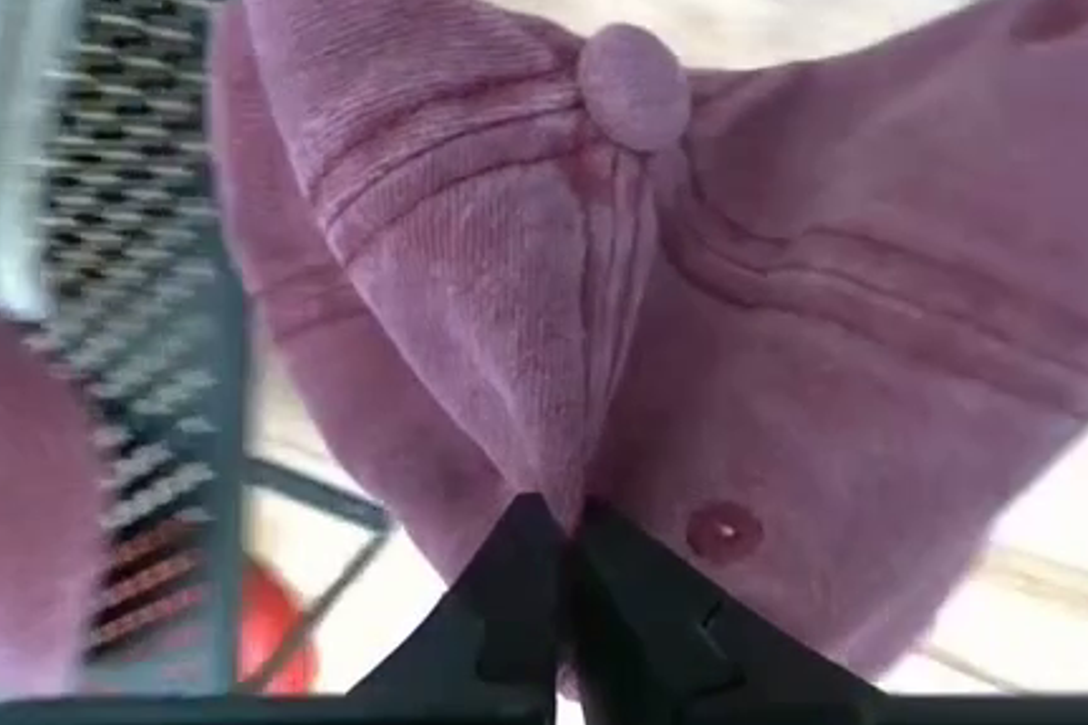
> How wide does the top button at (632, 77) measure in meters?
Approximately 0.019 meters.
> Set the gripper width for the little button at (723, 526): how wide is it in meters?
I'd put it at 0.010 meters.
